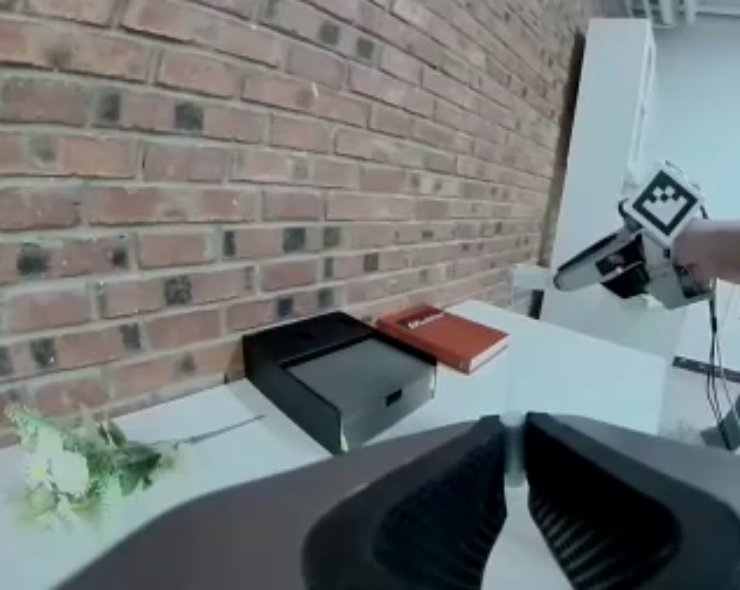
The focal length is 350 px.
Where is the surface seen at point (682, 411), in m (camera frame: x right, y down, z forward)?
(1.712, 0.781, 1.483)

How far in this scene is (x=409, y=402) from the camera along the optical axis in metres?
0.547

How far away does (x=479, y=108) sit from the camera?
830 millimetres

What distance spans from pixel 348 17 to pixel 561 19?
1.029m

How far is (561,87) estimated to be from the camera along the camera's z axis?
110.7cm

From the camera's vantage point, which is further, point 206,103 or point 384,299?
point 384,299

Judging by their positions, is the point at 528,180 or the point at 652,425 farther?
the point at 528,180

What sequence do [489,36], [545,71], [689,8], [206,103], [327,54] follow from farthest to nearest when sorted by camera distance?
[689,8] > [545,71] > [489,36] > [327,54] > [206,103]

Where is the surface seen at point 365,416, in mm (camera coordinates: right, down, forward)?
(-11, 160, 480)

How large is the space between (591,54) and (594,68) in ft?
0.222

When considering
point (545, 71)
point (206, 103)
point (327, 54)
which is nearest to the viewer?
point (206, 103)

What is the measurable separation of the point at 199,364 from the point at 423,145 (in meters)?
0.607

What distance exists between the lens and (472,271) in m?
1.050

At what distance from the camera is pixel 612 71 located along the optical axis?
0.963 metres

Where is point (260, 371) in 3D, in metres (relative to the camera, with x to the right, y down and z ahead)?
(-0.173, 0.120, 0.584)

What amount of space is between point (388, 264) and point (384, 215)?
0.113 meters

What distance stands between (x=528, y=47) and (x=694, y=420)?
2.100m

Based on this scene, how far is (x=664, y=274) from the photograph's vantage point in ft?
0.905

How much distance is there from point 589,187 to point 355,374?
116.9 centimetres

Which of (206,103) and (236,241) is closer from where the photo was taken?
(206,103)

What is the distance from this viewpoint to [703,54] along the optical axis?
1301mm

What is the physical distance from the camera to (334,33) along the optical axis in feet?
1.719

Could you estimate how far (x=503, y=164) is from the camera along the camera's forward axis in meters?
0.989
